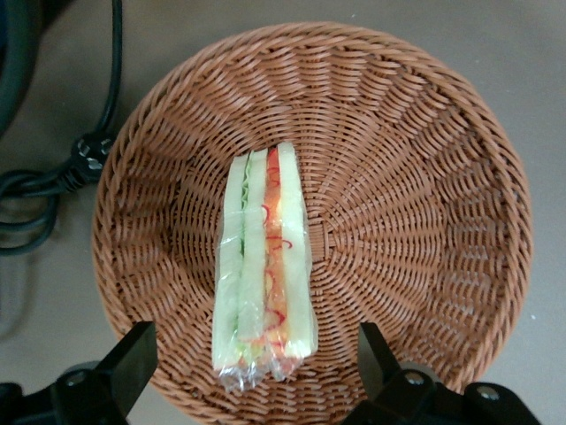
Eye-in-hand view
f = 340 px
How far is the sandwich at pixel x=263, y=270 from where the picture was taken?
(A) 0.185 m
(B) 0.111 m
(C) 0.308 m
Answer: (A)
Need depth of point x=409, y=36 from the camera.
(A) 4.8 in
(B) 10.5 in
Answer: (B)
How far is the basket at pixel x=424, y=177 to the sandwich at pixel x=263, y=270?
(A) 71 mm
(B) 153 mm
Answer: (B)
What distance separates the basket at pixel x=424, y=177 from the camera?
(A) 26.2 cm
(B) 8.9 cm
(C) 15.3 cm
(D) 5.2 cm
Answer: (A)
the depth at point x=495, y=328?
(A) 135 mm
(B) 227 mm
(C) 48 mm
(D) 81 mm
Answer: (B)
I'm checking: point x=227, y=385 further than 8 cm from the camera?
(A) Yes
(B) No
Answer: (A)
